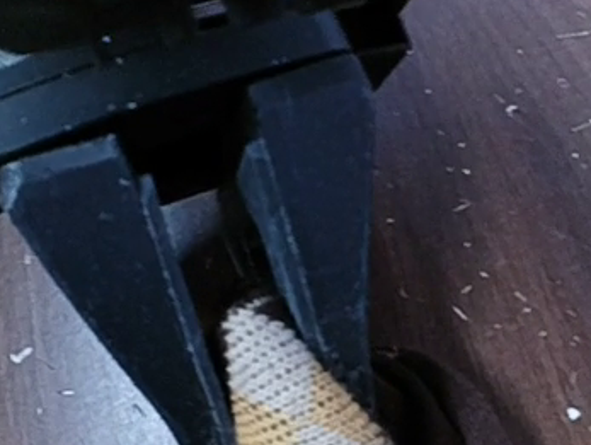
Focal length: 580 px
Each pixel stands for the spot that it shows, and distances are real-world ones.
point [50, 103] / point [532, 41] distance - 15.9 cm
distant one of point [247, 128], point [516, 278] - point [516, 278]
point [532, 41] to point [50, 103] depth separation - 10.1 cm
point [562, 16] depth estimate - 18.2 cm
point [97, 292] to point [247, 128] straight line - 3.3 cm
